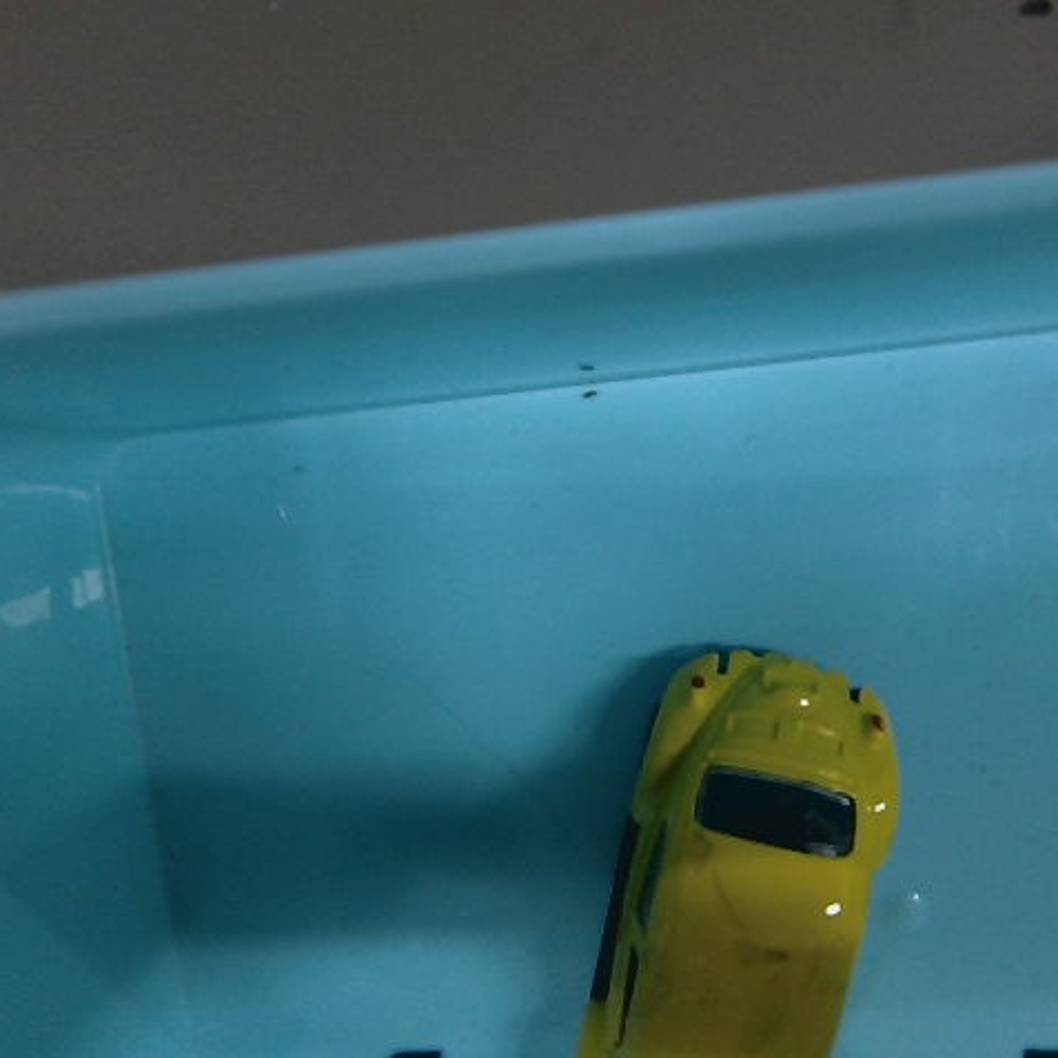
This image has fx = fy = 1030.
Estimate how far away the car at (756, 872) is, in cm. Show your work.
Physical span ≈ 4.4 cm
Endpoints: (624, 843), (869, 897)
Apparent span = √((869 − 624)² + (897 − 843)²) = 251 px
Distance from the camera = focal length × physical span / apparent span = 1030 × 4.4 / 251 = 18.1 cm
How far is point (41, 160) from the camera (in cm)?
20.2
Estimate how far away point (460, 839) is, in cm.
21.0
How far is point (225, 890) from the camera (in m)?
0.214
